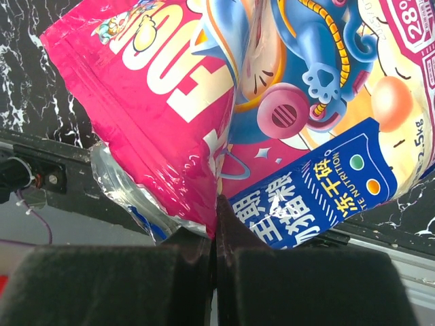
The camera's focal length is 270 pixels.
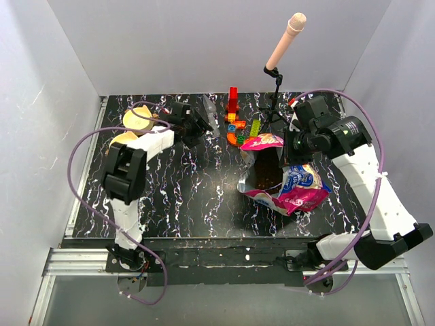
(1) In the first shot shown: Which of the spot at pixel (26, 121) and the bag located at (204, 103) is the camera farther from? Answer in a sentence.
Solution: Given the spot at pixel (26, 121) and the bag located at (204, 103), the farther one from the lens is the spot at pixel (26, 121).
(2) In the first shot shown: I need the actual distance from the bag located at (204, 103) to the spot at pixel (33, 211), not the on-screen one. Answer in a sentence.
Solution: The spot at pixel (33, 211) lies at a distance from the bag located at (204, 103) of about 26.5 inches.
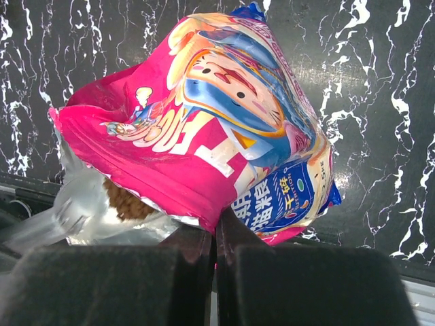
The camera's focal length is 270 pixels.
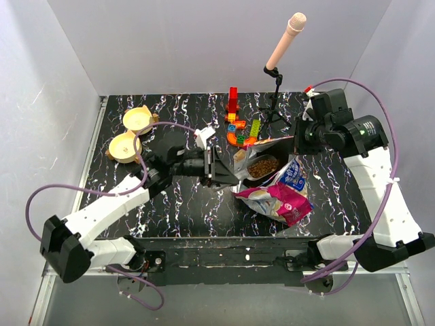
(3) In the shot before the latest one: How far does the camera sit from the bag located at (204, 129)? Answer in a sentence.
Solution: The distance from the camera to the bag located at (204, 129) is 5.2 inches.
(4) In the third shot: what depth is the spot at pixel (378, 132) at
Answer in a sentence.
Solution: From where the picture was taken, the spot at pixel (378, 132) is about 15.2 inches away.
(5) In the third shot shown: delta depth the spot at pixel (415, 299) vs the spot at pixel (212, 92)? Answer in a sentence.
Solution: With the spot at pixel (212, 92) set to zero depth, the spot at pixel (415, 299) sits at 11.5 inches.
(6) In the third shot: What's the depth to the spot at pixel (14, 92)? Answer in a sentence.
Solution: Seen from the camera, the spot at pixel (14, 92) lies at a depth of 20.6 inches.
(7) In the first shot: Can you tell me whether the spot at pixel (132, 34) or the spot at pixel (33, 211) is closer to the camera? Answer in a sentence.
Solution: Between the spot at pixel (33, 211) and the spot at pixel (132, 34), the nearer to the camera turns out to be the spot at pixel (132, 34).
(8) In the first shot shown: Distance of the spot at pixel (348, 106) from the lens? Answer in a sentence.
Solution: The scene depth at the spot at pixel (348, 106) is 5.4 inches.
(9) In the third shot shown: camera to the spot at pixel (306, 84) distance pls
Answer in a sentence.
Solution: The spot at pixel (306, 84) sits 15.6 inches from the camera.
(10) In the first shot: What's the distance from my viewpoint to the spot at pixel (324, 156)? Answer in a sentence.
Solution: The spot at pixel (324, 156) has a depth from the camera of 5.4 inches.
